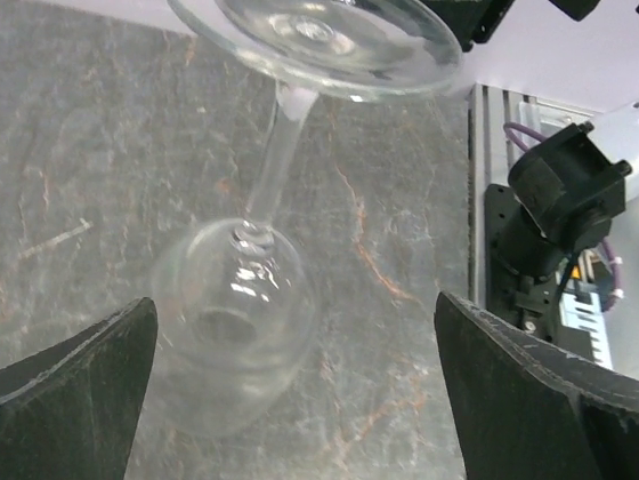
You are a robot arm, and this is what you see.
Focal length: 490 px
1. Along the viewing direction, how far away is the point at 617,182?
It's about 38.2 cm away.
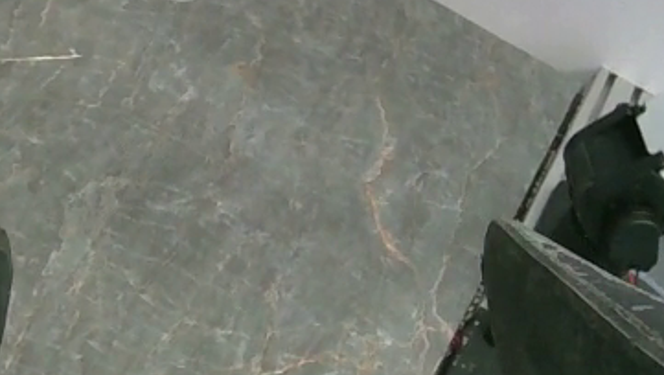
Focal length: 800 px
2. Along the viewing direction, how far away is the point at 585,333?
It's about 10.7 cm away.
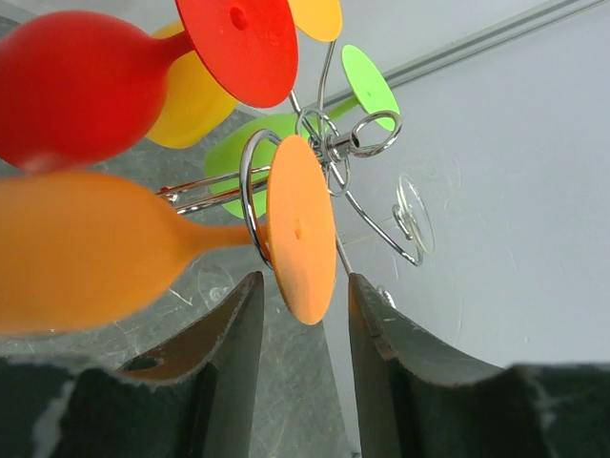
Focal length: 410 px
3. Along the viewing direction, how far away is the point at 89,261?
It's about 18.1 cm away.
